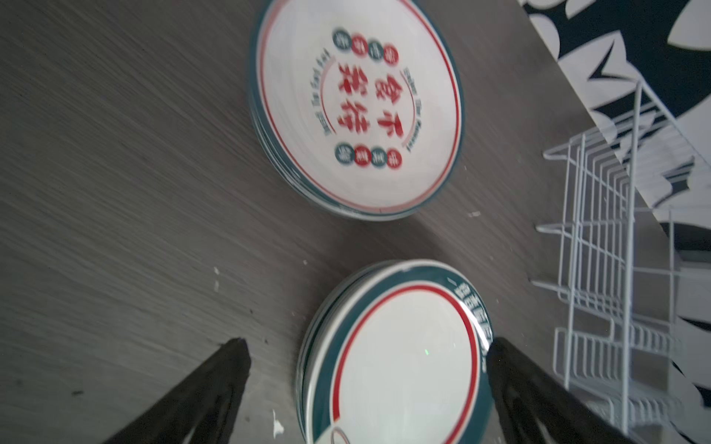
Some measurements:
Prompt: Would moving the gripper 3 in in its pointing direction leave it still before the top plate seen at (359, 94)? Reply YES or NO.
Response: YES

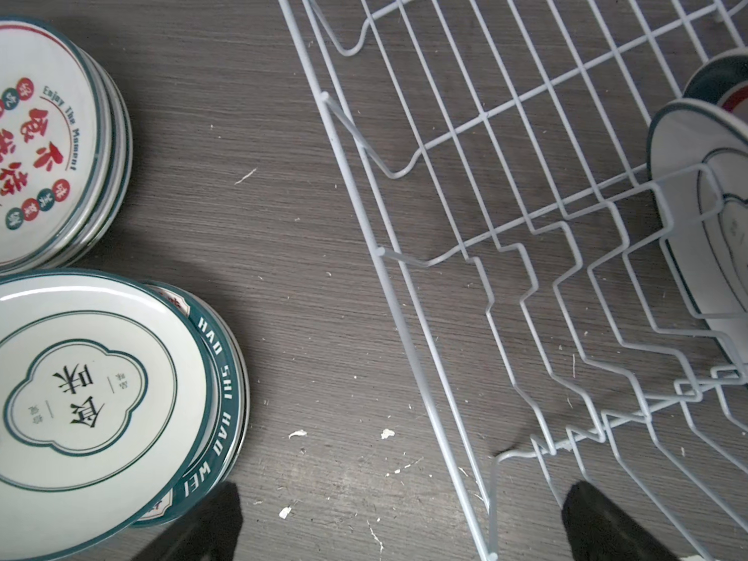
Prompt: Would moving the gripper 4.8 in in its pointing direction leave it still before the dish rack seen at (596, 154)? Reply YES or NO.
Response: YES

